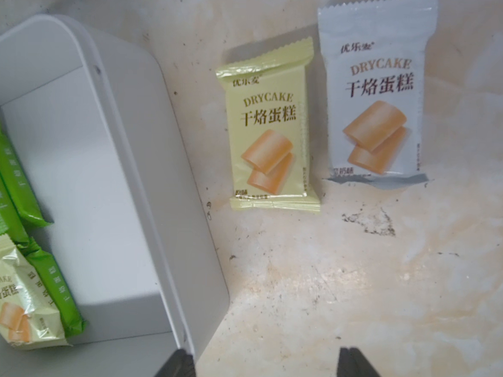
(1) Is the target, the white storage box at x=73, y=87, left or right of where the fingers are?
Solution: left
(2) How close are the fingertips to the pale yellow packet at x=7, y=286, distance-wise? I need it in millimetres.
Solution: 208 mm.
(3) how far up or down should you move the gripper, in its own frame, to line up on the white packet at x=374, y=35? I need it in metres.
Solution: The up/down move of the end effector in its own frame that lines it up with the white packet at x=374, y=35 is 0.09 m up.
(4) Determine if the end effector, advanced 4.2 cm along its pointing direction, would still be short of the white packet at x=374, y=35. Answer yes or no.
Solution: Yes.
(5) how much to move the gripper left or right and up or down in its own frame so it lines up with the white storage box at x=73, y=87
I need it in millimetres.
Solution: The sideways and vertical offset from the gripper's axis to the white storage box at x=73, y=87 is 133 mm to the left and 57 mm up.
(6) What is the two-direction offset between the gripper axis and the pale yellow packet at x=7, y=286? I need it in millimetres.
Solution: You'd move 181 mm to the left and 58 mm down.
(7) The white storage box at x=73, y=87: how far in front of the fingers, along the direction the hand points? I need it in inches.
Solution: Estimated 5 in.
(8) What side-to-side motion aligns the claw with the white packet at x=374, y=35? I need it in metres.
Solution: That's 0.05 m to the right.
